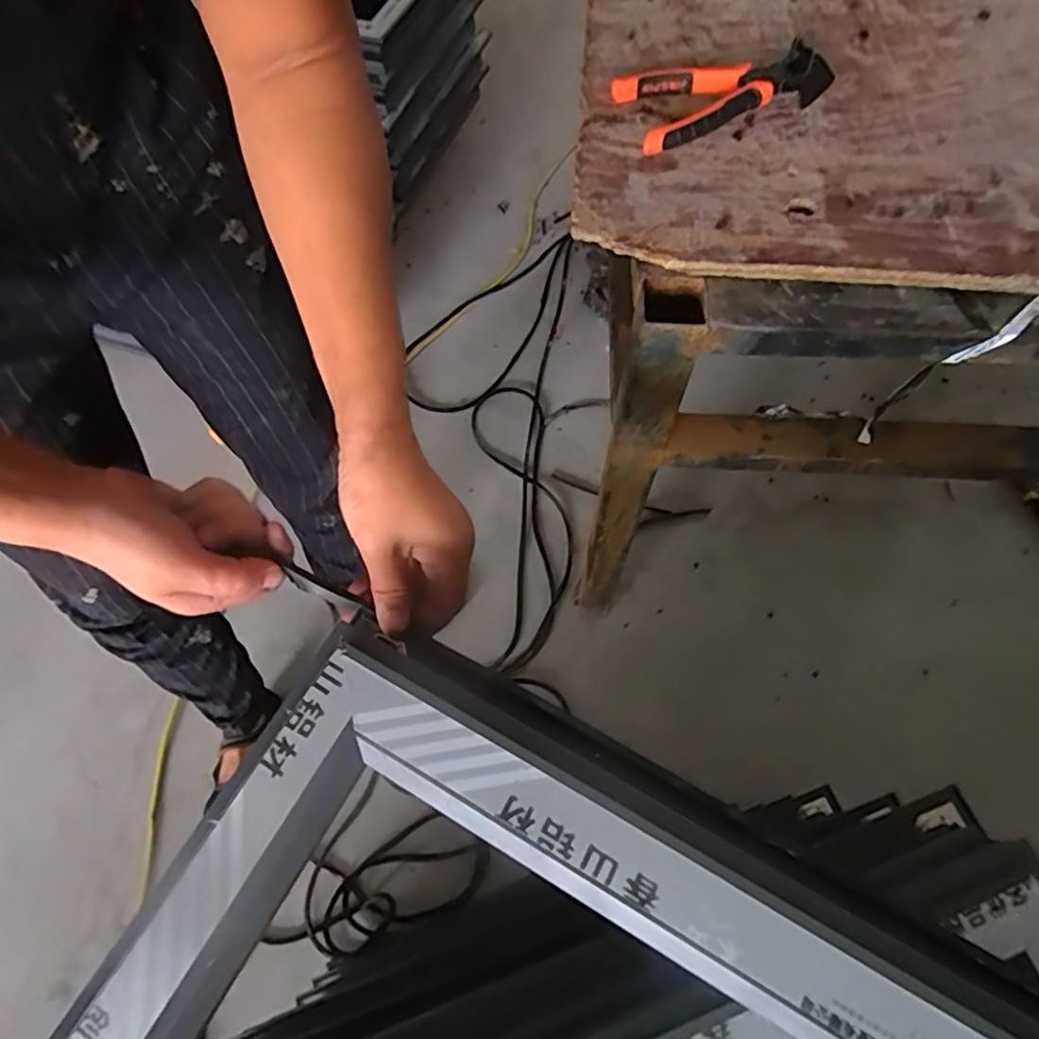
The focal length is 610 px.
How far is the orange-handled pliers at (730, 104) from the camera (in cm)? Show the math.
Opposite edges: (616, 104), (824, 60)
True span across the view ≈ 17.8 cm
Span in the image = sqrt((824 - 616)^2 + (104 - 60)^2) = 213 px
Distance from the camera = focal length * true span / span in the image = 610 * 17.8 / 213 = 51.0 cm
